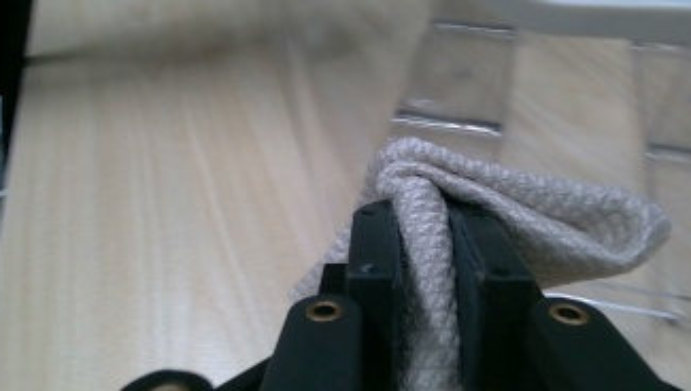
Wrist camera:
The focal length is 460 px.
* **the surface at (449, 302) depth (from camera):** 8.3 centimetres
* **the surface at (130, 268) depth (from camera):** 16.7 centimetres
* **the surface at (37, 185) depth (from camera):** 20.3 centimetres
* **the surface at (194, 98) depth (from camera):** 23.4 centimetres
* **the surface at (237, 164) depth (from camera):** 19.8 centimetres
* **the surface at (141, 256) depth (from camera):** 17.1 centimetres
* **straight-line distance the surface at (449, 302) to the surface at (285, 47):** 20.7 centimetres
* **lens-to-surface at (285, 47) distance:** 25.7 centimetres
